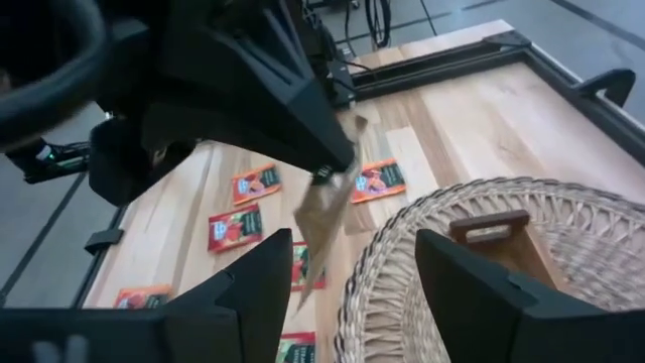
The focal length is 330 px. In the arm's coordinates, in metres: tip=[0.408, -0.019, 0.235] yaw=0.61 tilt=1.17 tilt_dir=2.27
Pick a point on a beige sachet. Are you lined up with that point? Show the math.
Beige sachet: at (337, 190)
Going straight down, the gripper lands: below the picture
Gap right in the picture ≈ -0.006 m
Gap up in the picture ≈ 0.025 m
Picture right, in the arm's axes = (cos(yaw), sin(yaw)) = (cos(0.61), sin(0.61)) = (0.820, 0.573)
Picture up, in the arm's axes = (-sin(yaw), cos(yaw)) = (-0.573, 0.820)
Move = gap right × picture right + gap up × picture up = -0.006 × (0.820, 0.573) + 0.025 × (-0.573, 0.820) = (-0.019, 0.017) m
Target = tip + move = (0.408, -0.019) + (-0.019, 0.017) = (0.389, -0.002) m
Length of the move = √((-0.019)² + 0.017²) = 0.025 m
Lined up (within 0.02 m)? 0.025 ≥ 0.02, so no
